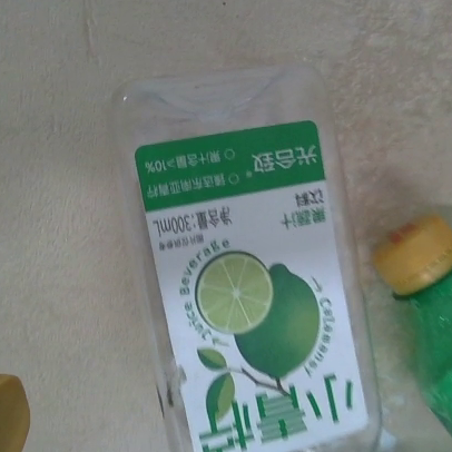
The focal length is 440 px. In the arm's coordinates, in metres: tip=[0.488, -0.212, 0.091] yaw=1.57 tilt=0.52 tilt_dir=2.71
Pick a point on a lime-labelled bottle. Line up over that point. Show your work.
Lime-labelled bottle: at (251, 301)
Where the gripper would land: (215, 356)
Offset right in the picture ~ 0.010 m
Offset up in the picture ~ 0.015 m
Picture right, in the arm's axes = (cos(yaw), sin(yaw)) = (cos(1.57), sin(1.57)) = (0.001, 1.000)
Picture up, in the arm's axes = (-sin(yaw), cos(yaw)) = (-1.000, 0.001)
Move = offset right * picture right + offset up * picture up = 0.010 * (0.001, 1.000) + 0.015 * (-1.000, 0.001) = (-0.015, 0.010) m
New position = tip + move = (0.488, -0.212) + (-0.015, 0.010) = (0.473, -0.202) m
Length of the move = sqrt((-0.015)**2 + 0.010**2) = 0.018 m
Lined up before the move (within 0.02 m)? 0.018 < 0.02, so yes
